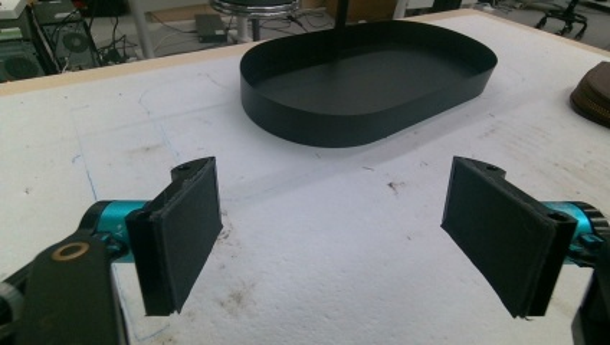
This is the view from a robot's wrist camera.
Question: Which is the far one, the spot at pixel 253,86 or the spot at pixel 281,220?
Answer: The spot at pixel 253,86

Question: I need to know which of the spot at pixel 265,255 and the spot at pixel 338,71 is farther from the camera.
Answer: The spot at pixel 338,71

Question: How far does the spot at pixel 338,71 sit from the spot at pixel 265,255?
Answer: ~24.0 cm

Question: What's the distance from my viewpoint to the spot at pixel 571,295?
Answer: ~16.6 cm

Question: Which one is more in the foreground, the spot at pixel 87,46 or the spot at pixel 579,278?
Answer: The spot at pixel 579,278

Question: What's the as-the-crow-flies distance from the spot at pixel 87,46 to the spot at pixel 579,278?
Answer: ~161.4 cm

